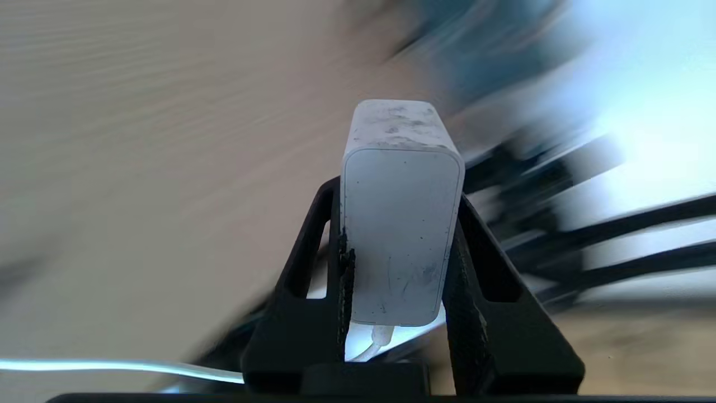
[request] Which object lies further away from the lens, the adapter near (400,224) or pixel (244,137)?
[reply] Pixel (244,137).
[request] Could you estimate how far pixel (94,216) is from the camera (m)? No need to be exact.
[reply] 0.32m.
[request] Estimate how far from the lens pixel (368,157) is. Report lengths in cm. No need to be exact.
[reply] 8cm.
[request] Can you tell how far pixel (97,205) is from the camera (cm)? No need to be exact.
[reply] 32cm.
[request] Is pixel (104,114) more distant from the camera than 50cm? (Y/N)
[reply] N.
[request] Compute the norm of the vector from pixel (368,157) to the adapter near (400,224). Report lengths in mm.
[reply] 19mm.
